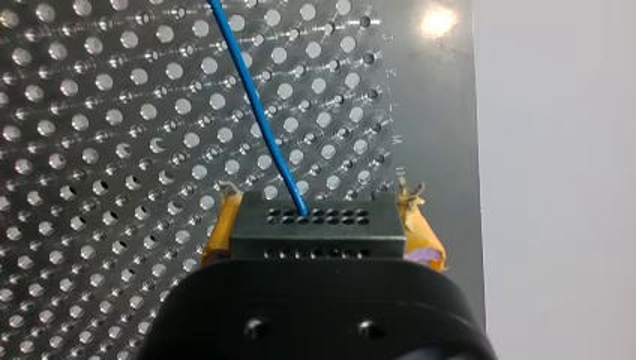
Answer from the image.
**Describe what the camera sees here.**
A dark gripper reaches in from the bottom edge, with a grey block full of small holes in front of it and worn yellow material on either side. A thin blue cable or rod runs down from the top to the block. Behind them is a metal surface covered in rows of holes, with a plain pale area to the right.

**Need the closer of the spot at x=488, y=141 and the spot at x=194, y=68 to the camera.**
the spot at x=194, y=68

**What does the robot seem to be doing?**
It seems to be handling a thin blue cable or rod at a grey block with holes, above a metal work surface.

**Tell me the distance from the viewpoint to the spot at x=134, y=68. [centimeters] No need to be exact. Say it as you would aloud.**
twenty-nine centimetres

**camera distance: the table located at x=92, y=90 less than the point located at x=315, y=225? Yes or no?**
no

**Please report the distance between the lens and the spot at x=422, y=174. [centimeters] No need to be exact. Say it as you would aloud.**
thirty-two centimetres

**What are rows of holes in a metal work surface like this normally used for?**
Bolting or fixing things in place

